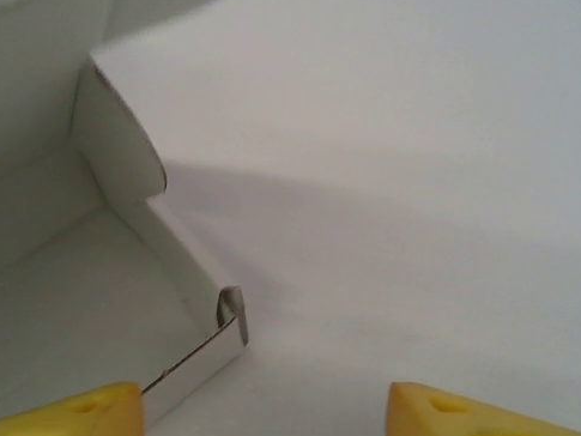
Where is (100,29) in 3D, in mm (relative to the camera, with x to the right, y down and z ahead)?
(-46, -45, 110)

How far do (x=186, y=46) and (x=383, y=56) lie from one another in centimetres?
12.1

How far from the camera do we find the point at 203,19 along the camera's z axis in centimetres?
30.8

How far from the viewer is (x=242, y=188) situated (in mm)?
220

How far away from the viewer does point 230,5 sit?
0.32 m

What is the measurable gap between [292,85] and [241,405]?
0.17 meters

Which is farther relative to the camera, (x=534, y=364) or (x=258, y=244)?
(x=258, y=244)

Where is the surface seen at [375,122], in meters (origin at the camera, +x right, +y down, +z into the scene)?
(0.043, -0.049, 0.242)

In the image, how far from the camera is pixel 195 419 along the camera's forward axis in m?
0.16

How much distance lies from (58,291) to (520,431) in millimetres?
174

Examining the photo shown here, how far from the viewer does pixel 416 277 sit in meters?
0.19

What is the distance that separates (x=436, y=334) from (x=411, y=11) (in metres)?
0.21

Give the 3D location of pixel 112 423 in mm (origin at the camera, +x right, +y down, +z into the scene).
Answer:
(-29, 33, 74)

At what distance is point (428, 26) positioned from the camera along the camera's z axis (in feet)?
0.95

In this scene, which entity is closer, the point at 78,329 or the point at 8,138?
the point at 8,138

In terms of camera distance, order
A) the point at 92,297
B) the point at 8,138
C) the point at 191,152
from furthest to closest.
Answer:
the point at 191,152
the point at 92,297
the point at 8,138

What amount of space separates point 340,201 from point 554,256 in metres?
0.09

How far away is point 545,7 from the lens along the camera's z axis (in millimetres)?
294

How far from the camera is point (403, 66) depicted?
268mm

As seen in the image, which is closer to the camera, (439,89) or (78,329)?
(78,329)

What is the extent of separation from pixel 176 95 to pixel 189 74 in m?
0.02

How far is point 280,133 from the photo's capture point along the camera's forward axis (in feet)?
0.79

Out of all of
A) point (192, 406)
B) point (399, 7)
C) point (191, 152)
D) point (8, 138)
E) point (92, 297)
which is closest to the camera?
point (8, 138)
